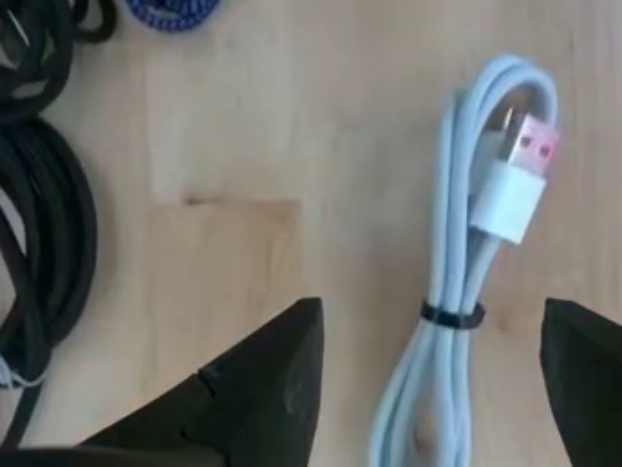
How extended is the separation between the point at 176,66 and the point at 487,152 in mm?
89

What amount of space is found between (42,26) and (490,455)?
162mm

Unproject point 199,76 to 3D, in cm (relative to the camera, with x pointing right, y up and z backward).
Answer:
(-3.0, 4.3, -16.8)

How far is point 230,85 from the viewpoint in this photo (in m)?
0.165

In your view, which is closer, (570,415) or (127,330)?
(570,415)

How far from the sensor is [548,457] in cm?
14.5

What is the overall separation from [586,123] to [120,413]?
151mm

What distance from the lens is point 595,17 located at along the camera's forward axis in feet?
0.464

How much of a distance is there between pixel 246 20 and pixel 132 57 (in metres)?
0.034

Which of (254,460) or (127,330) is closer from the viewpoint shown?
(254,460)

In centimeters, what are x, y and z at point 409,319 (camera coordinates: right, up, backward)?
(2.7, -2.3, -15.4)

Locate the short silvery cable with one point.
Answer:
(456,297)

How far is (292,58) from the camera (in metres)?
0.161

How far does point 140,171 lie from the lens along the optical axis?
0.566 ft

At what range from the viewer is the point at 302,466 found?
0.090 meters

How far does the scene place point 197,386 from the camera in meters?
0.073

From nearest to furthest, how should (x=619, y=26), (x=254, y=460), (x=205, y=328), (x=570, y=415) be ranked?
(x=254, y=460) → (x=570, y=415) → (x=619, y=26) → (x=205, y=328)

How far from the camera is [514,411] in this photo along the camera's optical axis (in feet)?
0.485
